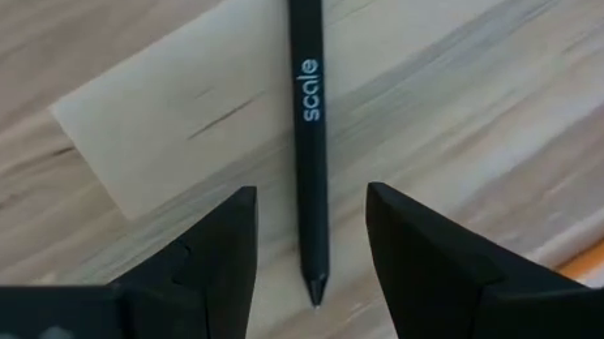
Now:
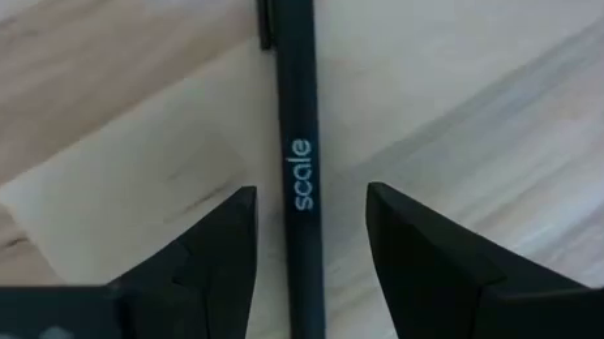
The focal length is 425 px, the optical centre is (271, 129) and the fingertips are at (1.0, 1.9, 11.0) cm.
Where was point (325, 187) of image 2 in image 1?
[329, 104]
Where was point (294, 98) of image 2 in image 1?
[303, 26]
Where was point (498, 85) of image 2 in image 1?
[476, 21]
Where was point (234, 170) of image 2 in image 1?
[250, 91]
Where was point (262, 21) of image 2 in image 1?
out of view
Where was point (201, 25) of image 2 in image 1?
out of view
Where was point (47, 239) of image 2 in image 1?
[91, 149]
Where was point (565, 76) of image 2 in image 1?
[532, 15]
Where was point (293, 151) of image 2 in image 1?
[302, 70]
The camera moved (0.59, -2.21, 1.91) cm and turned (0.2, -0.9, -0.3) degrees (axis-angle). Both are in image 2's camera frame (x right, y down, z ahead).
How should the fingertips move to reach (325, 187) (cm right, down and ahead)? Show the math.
Match in image 1: (329, 104)
Lens distortion: small
Corrected for the turn = (329, 104) rotated by (-0.2, 0.9, 0.3) degrees = (336, 106)
Shift in y = 106 - 187 = -81 px
Pixels from centre = 106 - 129 = -23 px
Depth = (focal length * move down - pixels from centre * move ahead) / shift = (425 * (-2.21) - (-23) * 1.91) / (-81) = (-939.25 - (-43.93)) / (-81) = -895.32 / (-81) = 11.1 cm
Right of the camera = (x - centre x) * depth / focal length = (325 - 271) * 11.1 / 425 = 1.4 cm
Down from the camera = (y - centre y) * depth / focal length = (187 - 129) * 11.1 / 425 = 1.5 cm
From the fingertips = (right, down, depth) - fingertips = (1.4, 1.5, 11.1) - (1.0, 1.9, 11.0) = (0.4, -0.4, 0.1) cm
Is that point where the fingertips would close? yes
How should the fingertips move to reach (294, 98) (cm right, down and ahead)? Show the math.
Match in image 1: (303, 26)
Lens distortion: small
Corrected for the turn = (303, 26) rotated by (-0.2, 0.9, 0.3) degrees = (310, 28)
Shift in y = 28 - 98 = -70 px
Pixels from centre = 28 - 129 = -101 px
Depth = (focal length * move down - pixels from centre * move ahead) / shift = (425 * (-2.21) - (-101) * 1.91) / (-70) = (-939.25 - (-192.91)) / (-70) = -746.34 / (-70) = 10.7 cm
Right of the camera = (x - centre x) * depth / focal length = (294 - 271) * 10.7 / 425 = 0.6 cm
Down from the camera = (y - centre y) * depth / focal length = (98 - 129) * 10.7 / 425 = -0.8 cm
From the fingertips = (right, down, depth) - fingertips = (0.6, -0.8, 10.7) - (1.0, 1.9, 11.0) = (-0.4, -2.7, -0.3) cm
Is that point where the fingertips would close? no
